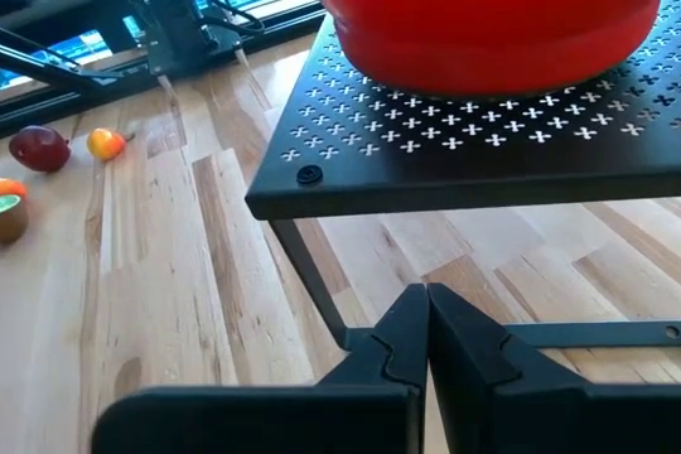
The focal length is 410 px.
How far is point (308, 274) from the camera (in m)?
0.198
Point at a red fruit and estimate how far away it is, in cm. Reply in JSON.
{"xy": [38, 145], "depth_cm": 41.9}
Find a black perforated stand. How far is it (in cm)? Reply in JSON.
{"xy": [669, 128], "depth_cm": 14.1}
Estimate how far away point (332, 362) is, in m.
0.246
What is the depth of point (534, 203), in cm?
14.3
